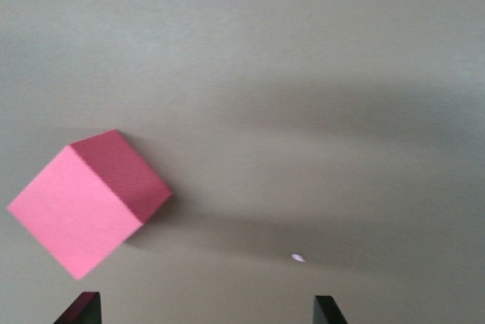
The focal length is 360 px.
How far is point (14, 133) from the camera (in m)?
0.260
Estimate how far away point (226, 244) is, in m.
0.263
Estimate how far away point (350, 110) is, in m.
0.230
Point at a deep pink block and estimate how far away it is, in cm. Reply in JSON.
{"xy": [98, 191], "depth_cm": 19.8}
